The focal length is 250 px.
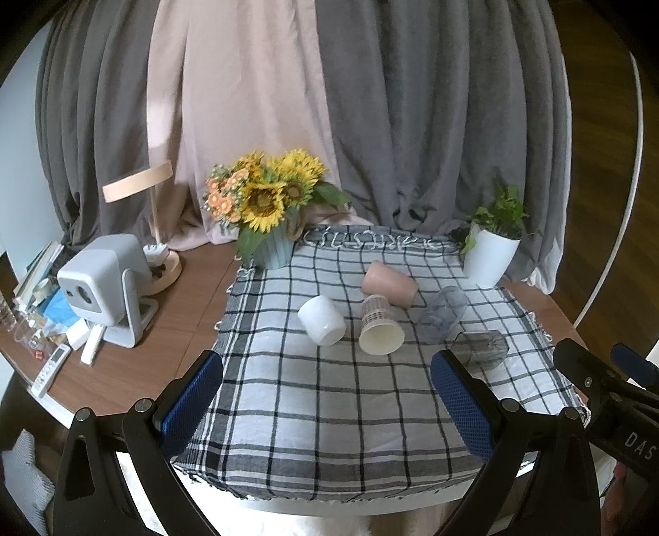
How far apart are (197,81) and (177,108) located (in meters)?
0.10

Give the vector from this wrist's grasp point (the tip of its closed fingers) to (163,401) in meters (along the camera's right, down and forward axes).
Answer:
(-0.055, 0.007, -0.065)

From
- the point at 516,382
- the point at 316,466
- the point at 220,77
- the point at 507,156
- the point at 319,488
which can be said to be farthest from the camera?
the point at 507,156

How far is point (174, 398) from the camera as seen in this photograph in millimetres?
68

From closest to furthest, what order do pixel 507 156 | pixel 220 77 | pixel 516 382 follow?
1. pixel 516 382
2. pixel 220 77
3. pixel 507 156

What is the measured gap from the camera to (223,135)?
0.49m

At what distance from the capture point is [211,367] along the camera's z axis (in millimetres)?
93

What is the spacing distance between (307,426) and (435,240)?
1.985ft

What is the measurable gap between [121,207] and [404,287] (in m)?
0.85

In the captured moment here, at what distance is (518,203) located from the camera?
42.7 cm

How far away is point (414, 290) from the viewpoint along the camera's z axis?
46.5 centimetres

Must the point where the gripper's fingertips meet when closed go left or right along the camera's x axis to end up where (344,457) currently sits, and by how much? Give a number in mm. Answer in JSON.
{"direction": "right", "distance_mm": 22}

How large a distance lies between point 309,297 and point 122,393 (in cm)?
41.3

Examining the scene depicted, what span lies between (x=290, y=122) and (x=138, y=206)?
56.9 centimetres

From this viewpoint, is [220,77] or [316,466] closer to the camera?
[316,466]

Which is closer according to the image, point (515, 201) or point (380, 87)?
point (380, 87)

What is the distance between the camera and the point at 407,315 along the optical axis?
1.572 ft

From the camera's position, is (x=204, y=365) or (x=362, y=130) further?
(x=362, y=130)

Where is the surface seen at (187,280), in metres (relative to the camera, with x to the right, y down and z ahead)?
(-0.341, 0.002, 0.553)

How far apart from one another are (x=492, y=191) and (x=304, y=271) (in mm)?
552

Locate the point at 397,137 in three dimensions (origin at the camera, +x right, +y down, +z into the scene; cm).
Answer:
(16.9, -33.9, 51.6)

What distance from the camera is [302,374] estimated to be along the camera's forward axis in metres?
0.37

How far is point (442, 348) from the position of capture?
1.342 ft

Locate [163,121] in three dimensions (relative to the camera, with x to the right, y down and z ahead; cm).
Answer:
(-41.8, -40.6, 45.5)

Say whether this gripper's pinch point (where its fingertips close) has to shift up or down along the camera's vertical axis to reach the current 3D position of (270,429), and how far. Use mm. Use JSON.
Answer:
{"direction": "down", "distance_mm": 164}

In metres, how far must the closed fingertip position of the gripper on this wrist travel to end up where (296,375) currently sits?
0.26

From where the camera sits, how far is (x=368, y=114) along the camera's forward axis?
1.571ft
